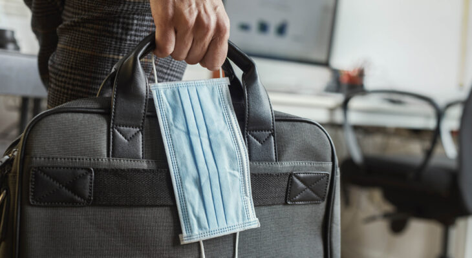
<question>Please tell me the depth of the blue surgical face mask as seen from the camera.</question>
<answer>~58.9 cm</answer>
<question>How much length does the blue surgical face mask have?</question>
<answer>~17.2 cm</answer>
